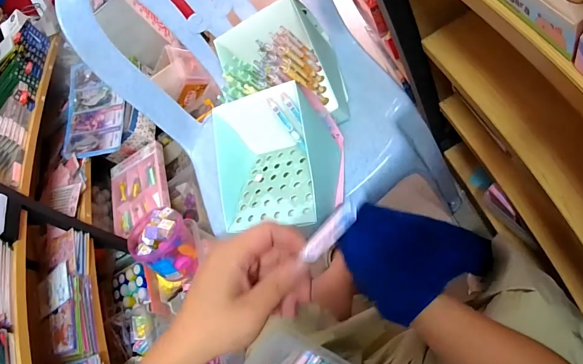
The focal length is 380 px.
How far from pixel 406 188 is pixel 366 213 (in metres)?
0.65

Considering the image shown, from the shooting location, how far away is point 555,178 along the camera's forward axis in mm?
349

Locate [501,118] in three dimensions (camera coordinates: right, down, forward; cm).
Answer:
(25.3, -6.8, 40.4)

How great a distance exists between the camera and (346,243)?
1.173 feet

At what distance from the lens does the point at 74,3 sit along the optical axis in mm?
532

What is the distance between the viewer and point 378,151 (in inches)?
20.81

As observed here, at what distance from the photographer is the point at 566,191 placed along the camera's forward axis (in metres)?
0.34

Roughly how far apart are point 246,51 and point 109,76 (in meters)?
0.26

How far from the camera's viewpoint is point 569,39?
17.3 cm

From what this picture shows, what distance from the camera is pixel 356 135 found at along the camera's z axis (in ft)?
1.86

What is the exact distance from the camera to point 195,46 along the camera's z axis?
676 millimetres

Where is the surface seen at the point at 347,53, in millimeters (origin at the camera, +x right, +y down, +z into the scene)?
(99, -226, 640)

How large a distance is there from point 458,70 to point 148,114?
540 mm

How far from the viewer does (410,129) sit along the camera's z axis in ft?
1.92

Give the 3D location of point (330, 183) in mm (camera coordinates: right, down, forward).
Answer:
(52, 3, 509)
